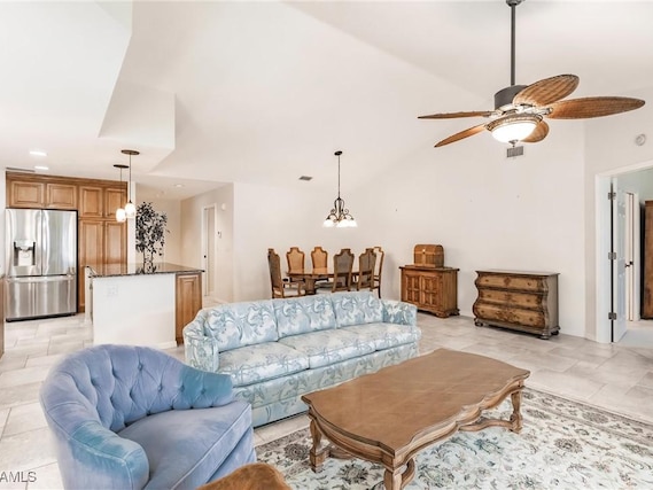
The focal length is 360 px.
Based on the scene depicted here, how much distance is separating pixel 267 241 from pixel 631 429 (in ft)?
20.0

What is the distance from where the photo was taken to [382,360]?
321 cm

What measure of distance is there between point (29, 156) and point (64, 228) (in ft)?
5.39

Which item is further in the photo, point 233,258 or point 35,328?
point 233,258

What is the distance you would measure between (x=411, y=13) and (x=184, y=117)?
3072 mm

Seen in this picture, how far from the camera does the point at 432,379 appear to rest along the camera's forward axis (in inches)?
88.8

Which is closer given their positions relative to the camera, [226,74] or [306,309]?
[306,309]

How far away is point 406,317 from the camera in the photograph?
144 inches

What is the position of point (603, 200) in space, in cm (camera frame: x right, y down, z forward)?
(353, -57, 457)

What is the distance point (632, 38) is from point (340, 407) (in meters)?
3.58

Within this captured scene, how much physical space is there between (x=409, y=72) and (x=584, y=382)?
390 centimetres

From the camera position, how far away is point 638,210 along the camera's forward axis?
5802 millimetres

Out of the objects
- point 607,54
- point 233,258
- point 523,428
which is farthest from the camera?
point 233,258

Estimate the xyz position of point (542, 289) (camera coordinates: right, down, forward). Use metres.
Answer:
(2.87, 0.59, 4.75)

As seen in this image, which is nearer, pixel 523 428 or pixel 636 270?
pixel 523 428

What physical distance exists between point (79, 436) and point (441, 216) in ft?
20.6

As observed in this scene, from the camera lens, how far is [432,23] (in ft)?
10.3

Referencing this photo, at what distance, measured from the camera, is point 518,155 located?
5.46 metres

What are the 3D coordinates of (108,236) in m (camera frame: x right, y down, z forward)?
(-3.89, -0.14, 6.32)

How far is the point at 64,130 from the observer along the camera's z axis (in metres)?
3.46

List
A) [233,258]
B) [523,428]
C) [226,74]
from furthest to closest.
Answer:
[233,258], [226,74], [523,428]

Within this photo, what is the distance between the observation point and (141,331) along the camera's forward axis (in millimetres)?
4112

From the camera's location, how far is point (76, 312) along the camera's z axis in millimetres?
6064
